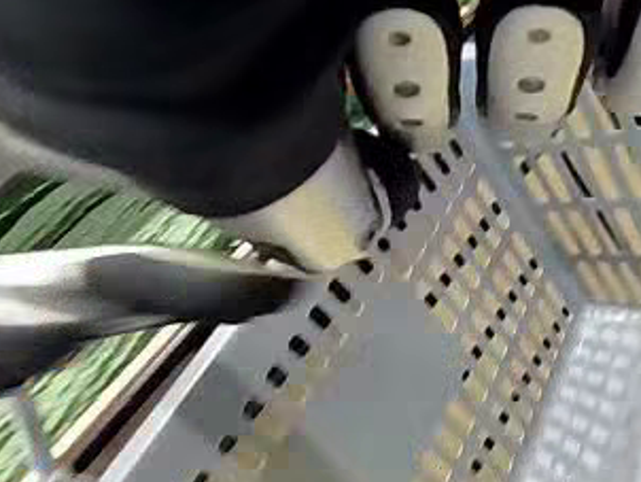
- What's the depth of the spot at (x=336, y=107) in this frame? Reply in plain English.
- The depth of the spot at (x=336, y=107) is 7.7 centimeters.
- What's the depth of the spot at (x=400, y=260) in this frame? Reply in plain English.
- The depth of the spot at (x=400, y=260) is 26.7 centimeters.
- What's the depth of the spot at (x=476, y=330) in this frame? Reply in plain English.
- The depth of the spot at (x=476, y=330) is 30.1 centimeters.
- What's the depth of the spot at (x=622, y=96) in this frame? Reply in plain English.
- The depth of the spot at (x=622, y=96) is 9.8 centimeters.
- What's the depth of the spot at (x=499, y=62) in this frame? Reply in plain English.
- The depth of the spot at (x=499, y=62) is 9.1 centimeters.
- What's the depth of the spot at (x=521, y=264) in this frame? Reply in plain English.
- The depth of the spot at (x=521, y=264) is 33.4 centimeters.
